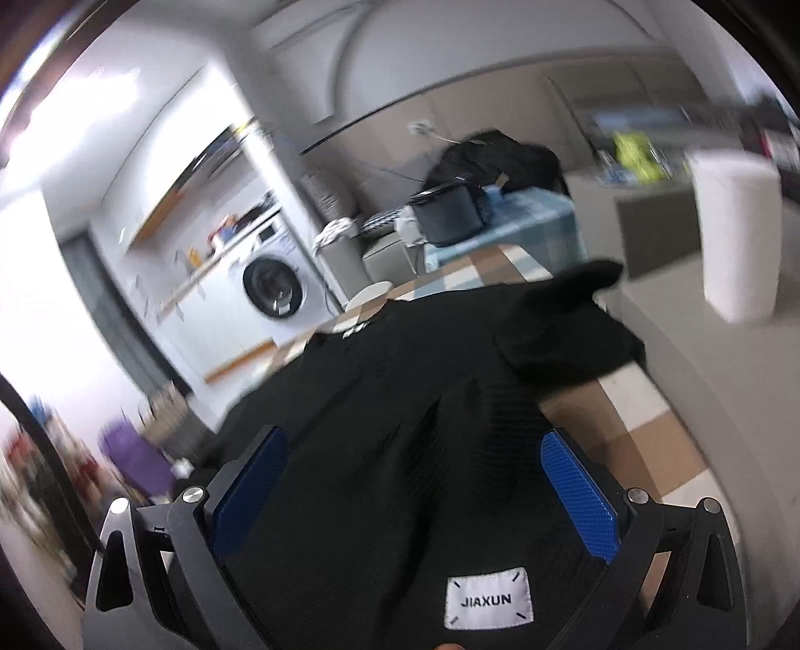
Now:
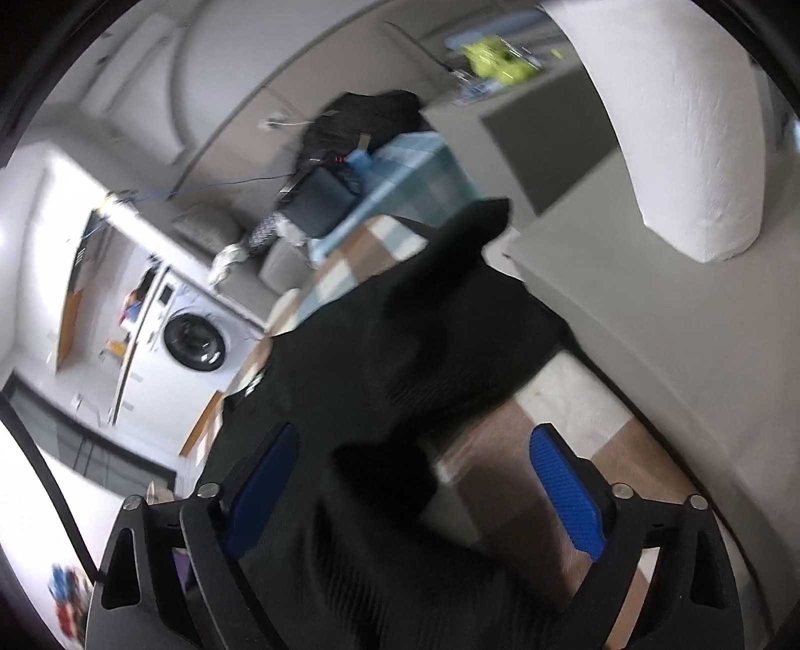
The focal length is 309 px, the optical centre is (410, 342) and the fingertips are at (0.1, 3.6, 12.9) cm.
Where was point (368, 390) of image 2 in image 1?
[479, 353]
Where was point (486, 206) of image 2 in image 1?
[607, 264]
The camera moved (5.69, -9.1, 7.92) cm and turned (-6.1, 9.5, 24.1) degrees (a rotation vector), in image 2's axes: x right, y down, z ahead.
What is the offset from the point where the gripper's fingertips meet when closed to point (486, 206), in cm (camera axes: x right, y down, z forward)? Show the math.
Same point in image 1: (607, 264)
Lens distortion: too large to triangulate
Depth by eye ≈ 25.2 cm
Right of the camera ≈ 6.8 cm
Down from the camera ≈ -12.2 cm
From the fingertips = (right, down, depth) - fingertips = (6.8, -12.2, 25.2) - (0.1, 3.6, 12.9) = (6.7, -15.8, 12.3) cm
Would the fingertips close on that exact spot? no
